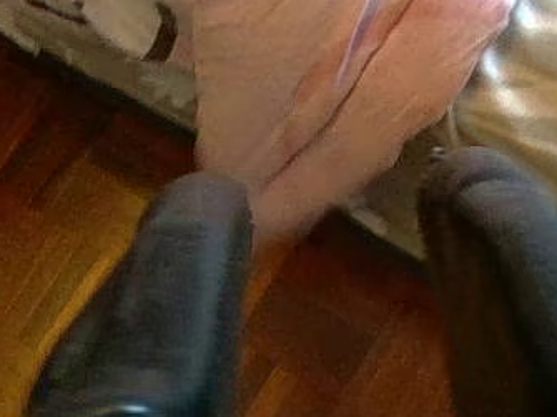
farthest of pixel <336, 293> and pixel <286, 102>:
Pixel <336, 293>
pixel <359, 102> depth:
36.3 cm
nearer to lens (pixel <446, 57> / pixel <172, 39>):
Pixel <446, 57>
